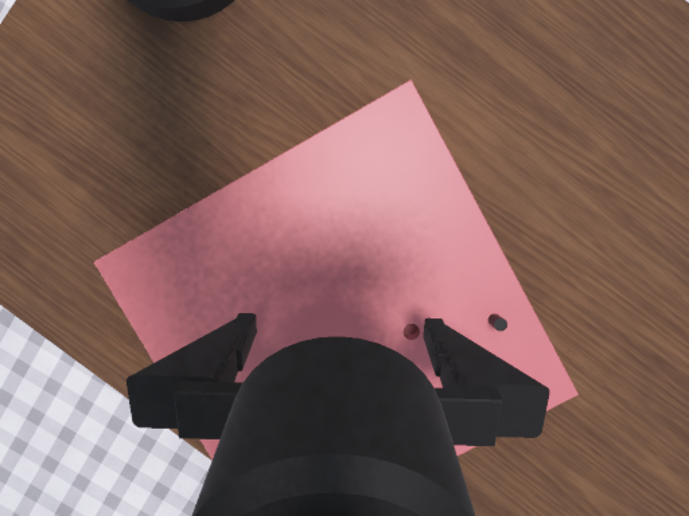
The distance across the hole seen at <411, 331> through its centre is 8 mm.
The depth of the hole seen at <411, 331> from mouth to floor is 9 mm.
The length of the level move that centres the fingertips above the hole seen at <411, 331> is 37 mm.
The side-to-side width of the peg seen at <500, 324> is 6 mm.
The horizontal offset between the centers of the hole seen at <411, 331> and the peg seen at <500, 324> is 42 mm.
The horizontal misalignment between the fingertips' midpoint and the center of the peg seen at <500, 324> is 76 mm.
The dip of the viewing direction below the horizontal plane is 85°.
